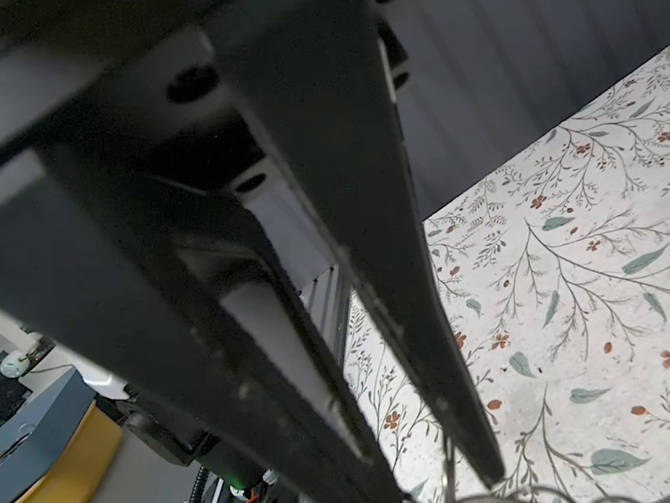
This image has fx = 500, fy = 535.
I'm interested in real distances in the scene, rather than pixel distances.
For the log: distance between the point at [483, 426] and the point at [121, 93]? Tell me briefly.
Estimated: 69 millimetres.
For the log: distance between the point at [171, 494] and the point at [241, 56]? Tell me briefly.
Estimated: 592 millimetres.
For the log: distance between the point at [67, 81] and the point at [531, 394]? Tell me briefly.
Estimated: 306 millimetres.
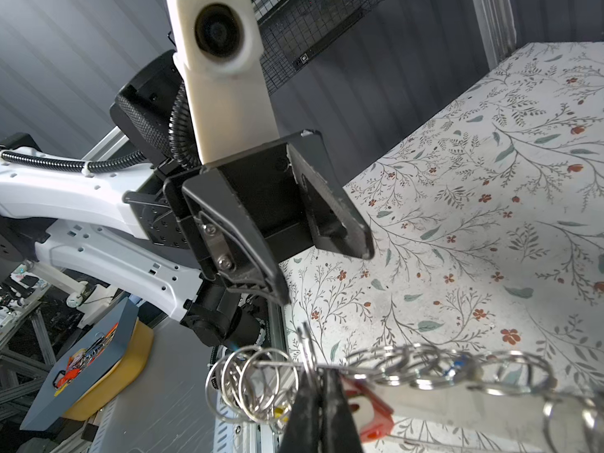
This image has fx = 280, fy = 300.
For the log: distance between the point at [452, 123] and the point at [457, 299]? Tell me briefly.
Estimated: 386 millimetres.
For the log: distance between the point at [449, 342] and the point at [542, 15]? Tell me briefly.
Estimated: 649 millimetres.
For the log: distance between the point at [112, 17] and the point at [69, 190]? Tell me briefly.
Estimated: 395 millimetres.
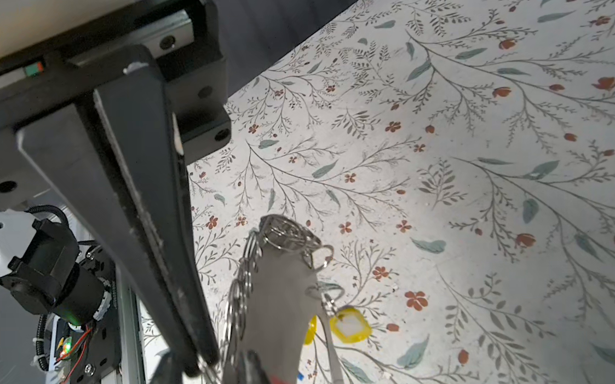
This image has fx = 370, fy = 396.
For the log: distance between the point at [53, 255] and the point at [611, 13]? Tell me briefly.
Estimated: 641 millimetres.
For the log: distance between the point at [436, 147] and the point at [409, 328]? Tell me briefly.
Estimated: 182 millimetres.
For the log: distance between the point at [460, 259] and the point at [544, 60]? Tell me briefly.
Estimated: 233 millimetres.
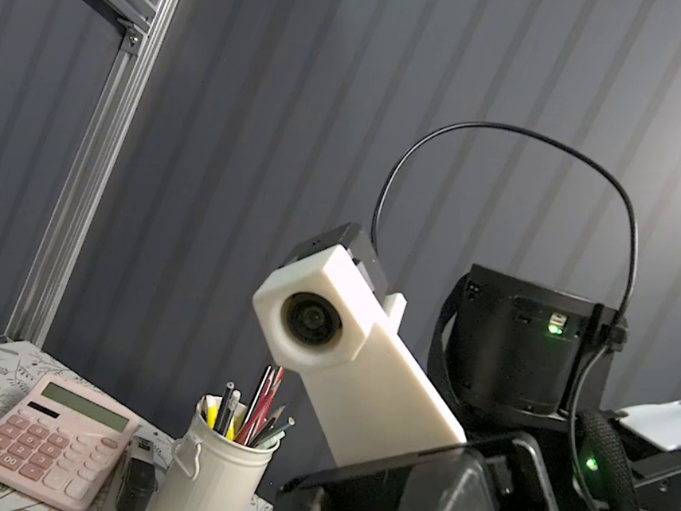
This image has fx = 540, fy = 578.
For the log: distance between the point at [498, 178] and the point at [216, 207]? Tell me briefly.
Estimated: 369 millimetres.
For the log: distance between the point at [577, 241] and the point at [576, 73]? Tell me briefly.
Estimated: 186 millimetres.
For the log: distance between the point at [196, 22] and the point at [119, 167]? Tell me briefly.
Estimated: 215 millimetres.
